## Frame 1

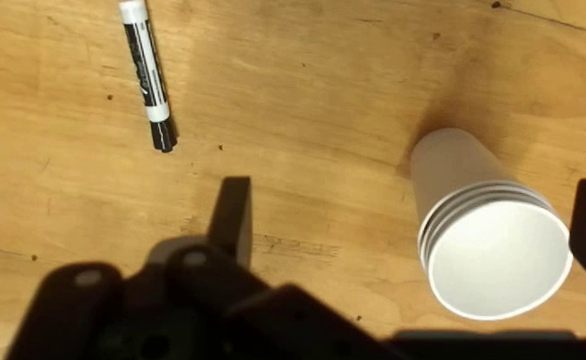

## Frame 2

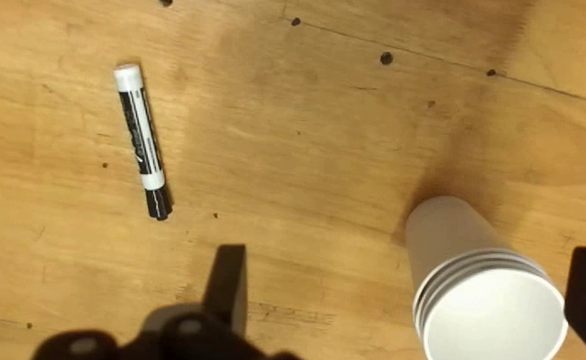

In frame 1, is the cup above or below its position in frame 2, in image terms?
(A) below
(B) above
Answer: B
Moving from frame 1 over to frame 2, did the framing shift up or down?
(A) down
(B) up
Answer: B
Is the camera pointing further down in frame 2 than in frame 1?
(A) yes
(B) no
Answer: B
